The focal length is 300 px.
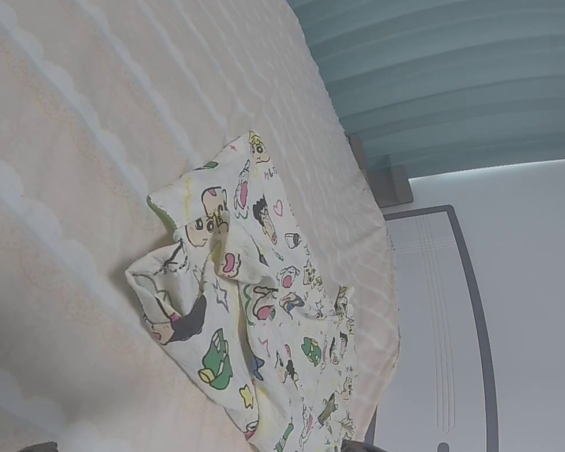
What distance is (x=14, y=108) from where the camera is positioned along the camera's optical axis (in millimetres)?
117

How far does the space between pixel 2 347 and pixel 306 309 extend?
1.199ft

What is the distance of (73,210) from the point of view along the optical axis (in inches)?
5.49

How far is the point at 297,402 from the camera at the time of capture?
1.019 ft

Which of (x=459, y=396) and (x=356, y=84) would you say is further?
(x=356, y=84)

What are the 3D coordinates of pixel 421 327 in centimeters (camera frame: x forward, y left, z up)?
(116.6, -58.2, -37.8)

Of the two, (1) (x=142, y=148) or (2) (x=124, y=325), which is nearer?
(2) (x=124, y=325)

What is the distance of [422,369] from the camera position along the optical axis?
1.034 meters

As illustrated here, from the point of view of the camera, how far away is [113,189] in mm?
170

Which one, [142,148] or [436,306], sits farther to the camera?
[436,306]

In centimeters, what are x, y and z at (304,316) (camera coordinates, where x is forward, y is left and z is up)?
(44.1, -3.6, -13.1)

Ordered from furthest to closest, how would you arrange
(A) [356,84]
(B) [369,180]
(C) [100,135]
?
(B) [369,180] → (A) [356,84] → (C) [100,135]

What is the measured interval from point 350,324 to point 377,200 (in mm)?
1203

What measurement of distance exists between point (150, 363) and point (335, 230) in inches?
24.85

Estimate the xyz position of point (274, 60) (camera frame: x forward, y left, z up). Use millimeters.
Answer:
(626, 2, 351)

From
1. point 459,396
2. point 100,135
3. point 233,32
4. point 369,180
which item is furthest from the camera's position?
point 369,180

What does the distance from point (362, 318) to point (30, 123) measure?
80.8 cm

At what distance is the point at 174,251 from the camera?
158 millimetres

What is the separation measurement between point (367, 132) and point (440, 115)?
0.417 m

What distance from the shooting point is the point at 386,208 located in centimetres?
177.4

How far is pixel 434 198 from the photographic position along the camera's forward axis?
1.720 m

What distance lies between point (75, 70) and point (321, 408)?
21.07 inches

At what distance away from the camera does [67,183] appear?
0.140m
